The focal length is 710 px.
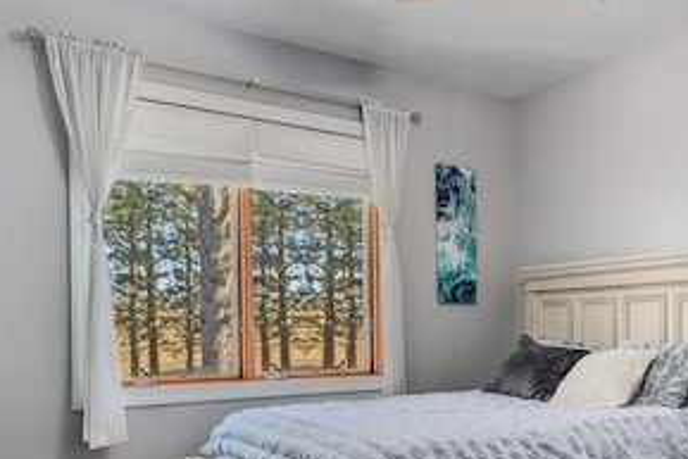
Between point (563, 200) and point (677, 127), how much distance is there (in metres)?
0.92

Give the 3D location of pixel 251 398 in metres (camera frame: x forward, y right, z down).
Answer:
(3.82, -0.48, 0.91)

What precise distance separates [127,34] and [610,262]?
8.87ft

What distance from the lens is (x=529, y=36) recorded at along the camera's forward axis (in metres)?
3.91

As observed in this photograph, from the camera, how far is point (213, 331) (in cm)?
384

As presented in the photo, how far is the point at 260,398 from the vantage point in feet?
12.6

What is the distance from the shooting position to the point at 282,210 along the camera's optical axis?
160 inches

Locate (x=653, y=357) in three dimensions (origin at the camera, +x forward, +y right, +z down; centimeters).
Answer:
(323, 151, 62)

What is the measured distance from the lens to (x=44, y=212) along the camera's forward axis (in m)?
3.55

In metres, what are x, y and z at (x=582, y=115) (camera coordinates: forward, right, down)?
(4.38, 1.49, -0.71)

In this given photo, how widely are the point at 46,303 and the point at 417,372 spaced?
6.61ft

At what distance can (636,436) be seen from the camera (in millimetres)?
2670

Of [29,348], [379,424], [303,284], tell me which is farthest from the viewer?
[303,284]

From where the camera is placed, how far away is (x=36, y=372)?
3.42 m

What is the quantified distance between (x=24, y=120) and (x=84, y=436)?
1437mm

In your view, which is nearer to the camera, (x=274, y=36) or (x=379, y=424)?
(x=379, y=424)

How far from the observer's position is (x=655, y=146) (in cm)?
384

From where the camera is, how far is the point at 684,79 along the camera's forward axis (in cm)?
370

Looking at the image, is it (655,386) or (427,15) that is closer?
(655,386)

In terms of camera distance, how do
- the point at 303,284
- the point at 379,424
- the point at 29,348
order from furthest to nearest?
the point at 303,284 → the point at 29,348 → the point at 379,424

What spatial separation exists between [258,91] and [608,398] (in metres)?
2.42

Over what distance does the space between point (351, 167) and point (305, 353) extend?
3.59 ft
